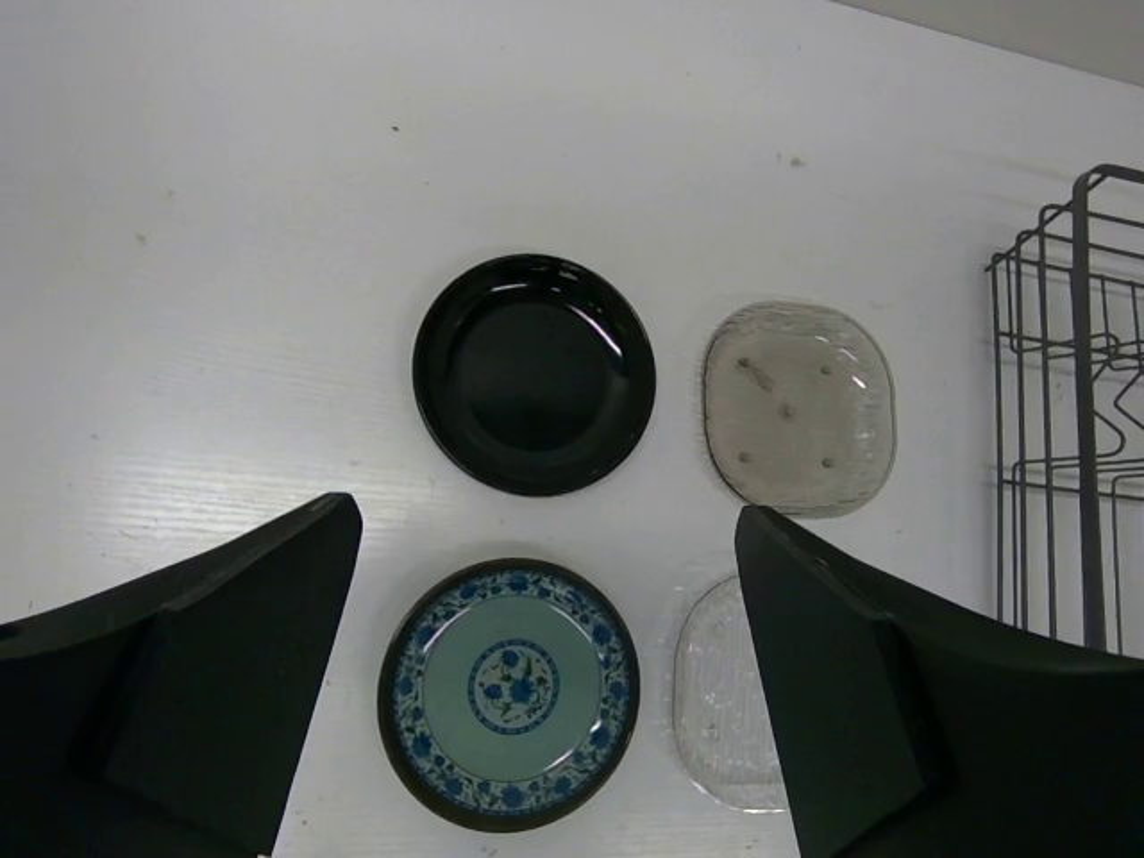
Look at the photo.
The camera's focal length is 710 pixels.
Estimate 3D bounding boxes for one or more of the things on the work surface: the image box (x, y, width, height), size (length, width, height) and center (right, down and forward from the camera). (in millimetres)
- black plate: [413, 256, 243, 239]; [145, 145, 16]; [-22, -34, 436] mm

